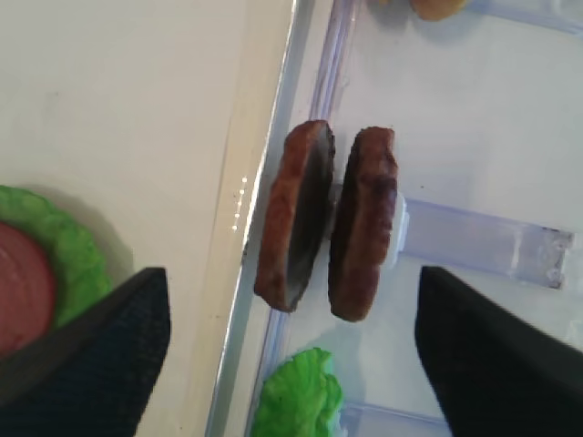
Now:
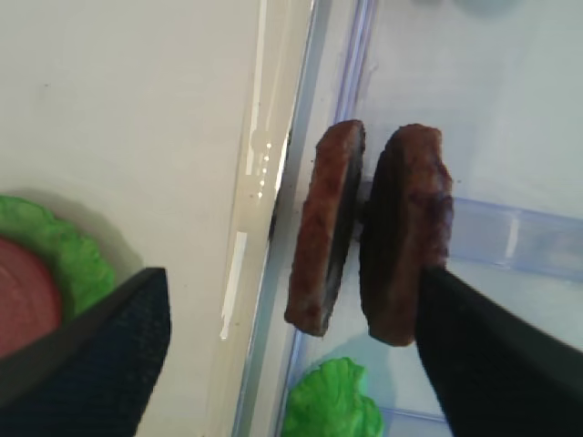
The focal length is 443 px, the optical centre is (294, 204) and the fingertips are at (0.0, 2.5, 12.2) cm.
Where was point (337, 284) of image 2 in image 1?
[307, 272]
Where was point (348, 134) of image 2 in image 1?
[312, 128]
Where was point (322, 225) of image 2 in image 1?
[285, 202]
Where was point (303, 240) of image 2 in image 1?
[270, 216]
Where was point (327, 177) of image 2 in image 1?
[291, 163]
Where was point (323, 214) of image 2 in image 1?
[287, 193]
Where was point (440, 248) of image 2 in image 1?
[385, 222]
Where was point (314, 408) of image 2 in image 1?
[287, 399]
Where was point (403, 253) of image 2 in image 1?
[354, 227]
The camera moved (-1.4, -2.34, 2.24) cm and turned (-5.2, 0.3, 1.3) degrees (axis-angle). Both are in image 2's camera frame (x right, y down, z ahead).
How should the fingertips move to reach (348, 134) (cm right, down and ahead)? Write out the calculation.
Match in image 1: (312, 128)
Lens distortion: small
Without the rotation = (312, 128) rotated by (5.2, -0.3, -1.3) degrees = (308, 85)
Parallax in y = 85 - 134 = -49 px
Pixels from centre = 85 - 204 = -119 px
Depth = (focal length * move down - pixels from centre * move ahead) / parallax = (443 * (-2.34) - (-119) * 2.24) / (-49) = (-1036.62 - (-266.56)) / (-49) = -770.06 / (-49) = 15.7 cm
Right of the camera = (x - centre x) * depth / focal length = (348 - 294) * 15.7 / 443 = 1.9 cm
Down from the camera = (y - centre y) * depth / focal length = (134 - 204) * 15.7 / 443 = -2.5 cm
Offset = (right, down, depth) - fingertips = (1.9, -2.5, 15.7) - (0.0, 2.5, 12.2) = (1.9, -5.0, 3.5) cm
Would closing now pinch that exact spot? no
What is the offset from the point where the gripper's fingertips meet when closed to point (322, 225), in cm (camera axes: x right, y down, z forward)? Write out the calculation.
Match in image 1: (285, 202)
Lens distortion: small
Without the rotation = (285, 202) rotated by (5.2, -0.3, -1.3) degrees = (282, 162)
Parallax in y = 162 - 225 = -63 px
Pixels from centre = 162 - 204 = -42 px
Depth = (focal length * move down - pixels from centre * move ahead) / parallax = (443 * (-2.34) - (-42) * 2.24) / (-63) = (-1036.62 - (-94.08)) / (-63) = -942.54 / (-63) = 15.0 cm
Right of the camera = (x - centre x) * depth / focal length = (322 - 294) * 15.0 / 443 = 0.9 cm
Down from the camera = (y - centre y) * depth / focal length = (225 - 204) * 15.0 / 443 = 0.7 cm
Offset = (right, down, depth) - fingertips = (0.9, 0.7, 15.0) - (0.0, 2.5, 12.2) = (0.9, -1.8, 2.8) cm
Would closing now pinch that exact spot? no
